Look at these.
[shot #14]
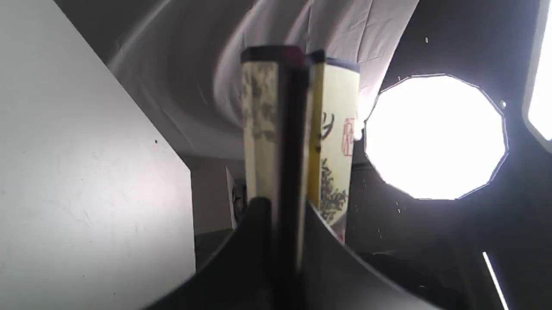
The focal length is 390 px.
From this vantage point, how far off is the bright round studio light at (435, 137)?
around 2.49 m

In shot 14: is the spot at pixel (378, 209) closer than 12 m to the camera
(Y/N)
Y

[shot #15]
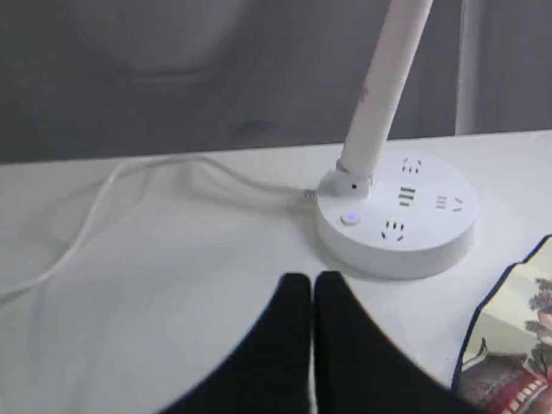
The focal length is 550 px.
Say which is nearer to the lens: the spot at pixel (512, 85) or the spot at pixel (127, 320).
the spot at pixel (127, 320)

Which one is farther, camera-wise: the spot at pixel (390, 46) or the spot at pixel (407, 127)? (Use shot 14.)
the spot at pixel (407, 127)

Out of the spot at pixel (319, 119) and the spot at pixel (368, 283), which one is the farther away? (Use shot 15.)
the spot at pixel (319, 119)

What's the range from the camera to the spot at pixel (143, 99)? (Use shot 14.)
around 1.66 m

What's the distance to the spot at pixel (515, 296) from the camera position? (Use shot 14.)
around 3.60 m

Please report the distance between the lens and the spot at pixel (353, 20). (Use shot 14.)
around 1.60 m

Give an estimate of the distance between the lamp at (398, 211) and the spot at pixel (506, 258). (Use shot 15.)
around 0.10 m

